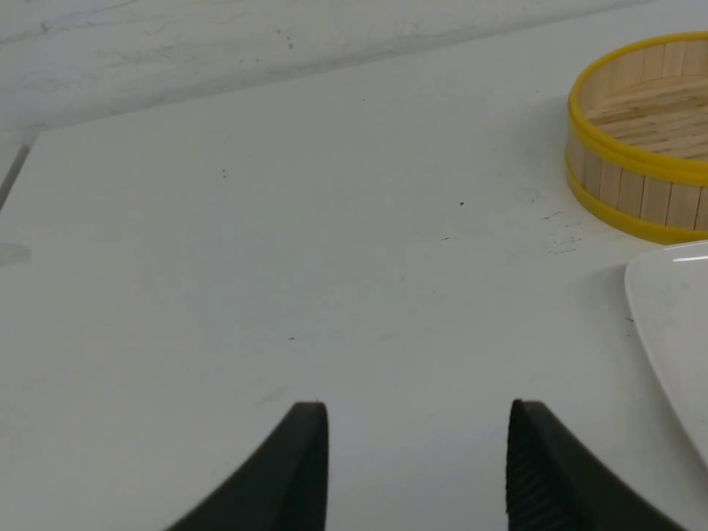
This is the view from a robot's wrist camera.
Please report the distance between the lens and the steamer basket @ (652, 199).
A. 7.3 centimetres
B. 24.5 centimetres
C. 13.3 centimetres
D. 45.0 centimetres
D
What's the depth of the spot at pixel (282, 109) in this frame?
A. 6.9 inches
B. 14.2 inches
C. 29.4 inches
C
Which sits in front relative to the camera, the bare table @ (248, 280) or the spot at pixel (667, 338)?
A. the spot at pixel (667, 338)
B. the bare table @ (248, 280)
A
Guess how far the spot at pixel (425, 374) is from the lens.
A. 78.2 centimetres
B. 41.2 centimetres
B
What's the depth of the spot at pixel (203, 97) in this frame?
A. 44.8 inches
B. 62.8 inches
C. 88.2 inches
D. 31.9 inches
D
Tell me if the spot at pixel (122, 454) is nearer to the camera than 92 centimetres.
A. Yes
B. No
A
